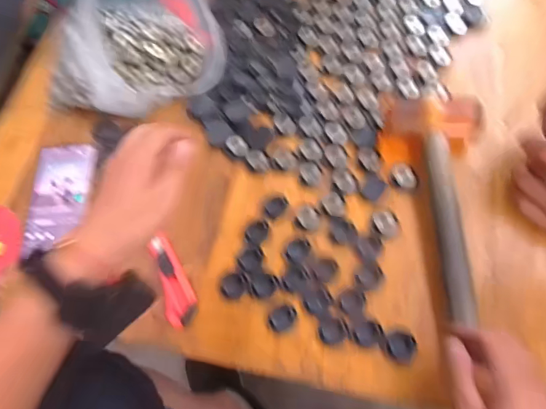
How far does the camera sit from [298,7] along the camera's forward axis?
0.647m

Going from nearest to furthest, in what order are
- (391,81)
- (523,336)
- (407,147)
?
1. (523,336)
2. (407,147)
3. (391,81)

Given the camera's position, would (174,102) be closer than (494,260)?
No

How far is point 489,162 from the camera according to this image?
1.681 ft

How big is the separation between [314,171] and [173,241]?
7.50 inches

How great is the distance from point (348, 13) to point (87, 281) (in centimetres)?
54.3

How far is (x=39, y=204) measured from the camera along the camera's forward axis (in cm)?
53.7

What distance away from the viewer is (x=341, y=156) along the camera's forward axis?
1.748 feet

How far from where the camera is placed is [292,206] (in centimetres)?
51.3

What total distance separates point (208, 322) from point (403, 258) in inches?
8.90

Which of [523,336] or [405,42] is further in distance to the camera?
[405,42]

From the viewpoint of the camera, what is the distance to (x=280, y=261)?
487mm

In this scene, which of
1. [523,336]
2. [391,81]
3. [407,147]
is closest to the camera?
[523,336]

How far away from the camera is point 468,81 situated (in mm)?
607

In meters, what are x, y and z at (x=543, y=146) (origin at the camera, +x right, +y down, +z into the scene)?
(0.298, -0.064, 0.470)

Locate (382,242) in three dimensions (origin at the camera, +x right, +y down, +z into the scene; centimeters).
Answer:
(12.5, 4.4, 48.5)

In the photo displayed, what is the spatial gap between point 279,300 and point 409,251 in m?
0.156

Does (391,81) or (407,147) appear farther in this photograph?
(391,81)

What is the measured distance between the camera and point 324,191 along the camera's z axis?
0.517 metres

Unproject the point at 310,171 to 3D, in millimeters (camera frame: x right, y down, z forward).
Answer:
(46, -41, 528)

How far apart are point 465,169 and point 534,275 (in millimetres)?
143

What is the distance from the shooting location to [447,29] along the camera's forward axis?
2.003 ft

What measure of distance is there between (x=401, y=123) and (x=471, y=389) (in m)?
0.321
